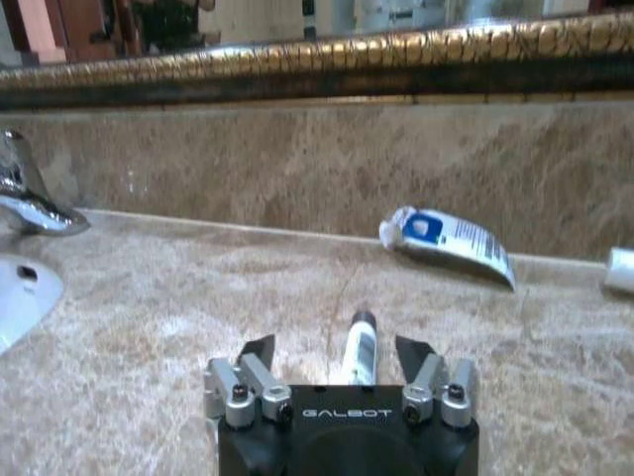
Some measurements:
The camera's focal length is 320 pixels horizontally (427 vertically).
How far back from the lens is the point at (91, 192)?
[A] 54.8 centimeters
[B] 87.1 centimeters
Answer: [A]
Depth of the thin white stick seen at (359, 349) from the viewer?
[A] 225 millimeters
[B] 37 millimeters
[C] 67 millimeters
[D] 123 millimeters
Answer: [A]
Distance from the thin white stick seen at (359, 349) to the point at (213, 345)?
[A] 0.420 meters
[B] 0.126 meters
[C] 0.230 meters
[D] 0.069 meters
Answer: [B]
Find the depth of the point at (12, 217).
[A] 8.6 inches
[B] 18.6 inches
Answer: [B]
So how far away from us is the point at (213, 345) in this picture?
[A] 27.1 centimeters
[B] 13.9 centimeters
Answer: [A]
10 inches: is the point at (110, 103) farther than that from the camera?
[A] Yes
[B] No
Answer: [A]
